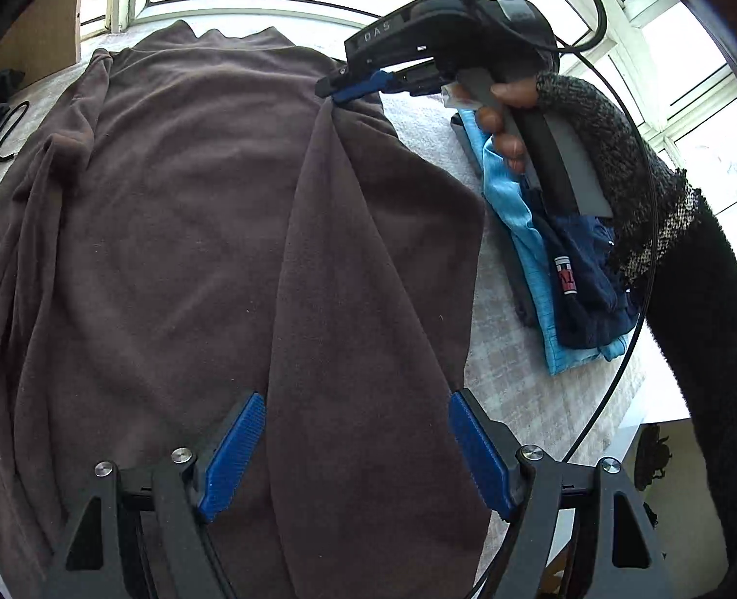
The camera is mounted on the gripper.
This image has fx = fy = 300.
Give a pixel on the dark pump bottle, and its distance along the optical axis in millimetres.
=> Dark pump bottle not found
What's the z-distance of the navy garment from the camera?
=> 194 millimeters
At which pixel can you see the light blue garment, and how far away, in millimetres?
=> (x=522, y=235), 220 millimeters
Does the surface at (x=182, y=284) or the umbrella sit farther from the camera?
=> Not in view
